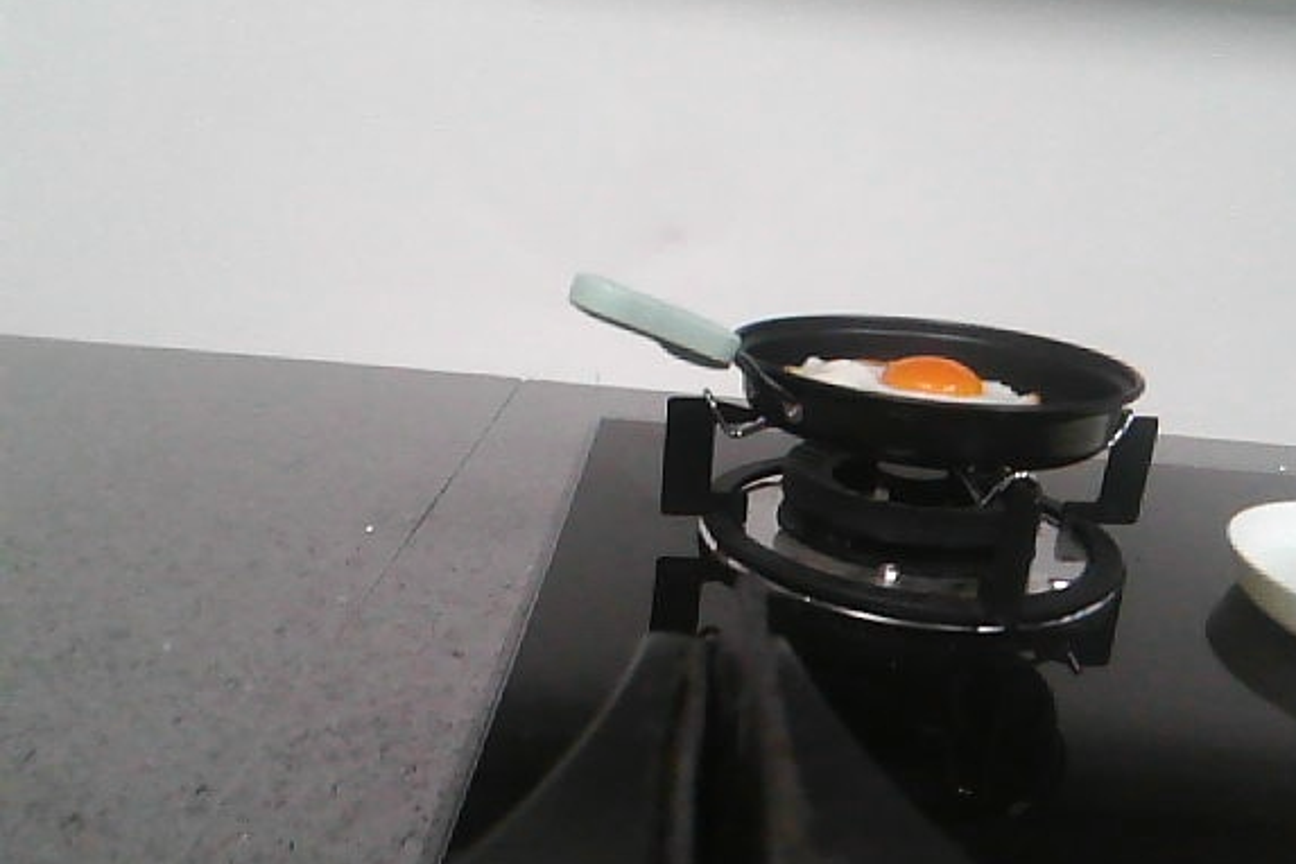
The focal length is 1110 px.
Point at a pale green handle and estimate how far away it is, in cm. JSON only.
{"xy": [690, 335], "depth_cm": 37.7}
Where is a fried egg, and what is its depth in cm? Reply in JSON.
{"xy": [912, 376], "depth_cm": 46.0}
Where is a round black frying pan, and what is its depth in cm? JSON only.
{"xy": [937, 433], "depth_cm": 37.9}
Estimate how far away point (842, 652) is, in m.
0.381
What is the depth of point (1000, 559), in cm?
39.6
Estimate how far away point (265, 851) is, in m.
0.265
